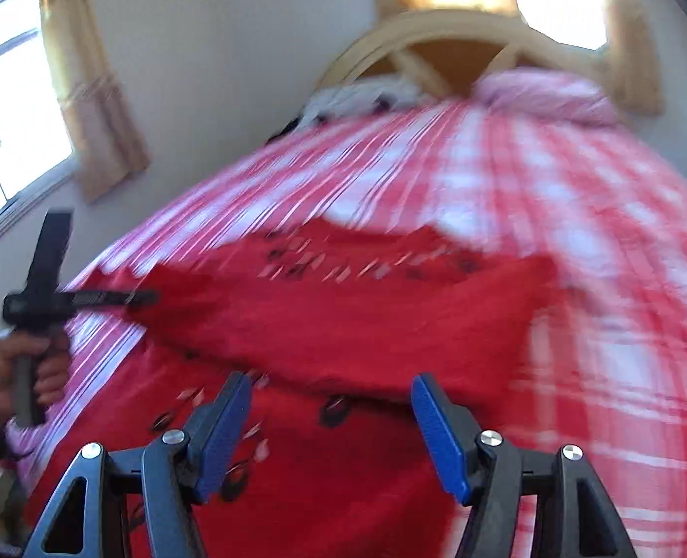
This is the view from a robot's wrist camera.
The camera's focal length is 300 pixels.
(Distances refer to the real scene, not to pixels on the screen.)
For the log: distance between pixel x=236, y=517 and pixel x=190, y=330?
7.6 inches
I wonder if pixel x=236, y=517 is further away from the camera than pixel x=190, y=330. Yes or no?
no
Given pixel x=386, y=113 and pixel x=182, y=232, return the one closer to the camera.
pixel x=182, y=232
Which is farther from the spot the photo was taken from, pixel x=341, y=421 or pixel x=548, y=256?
pixel x=548, y=256
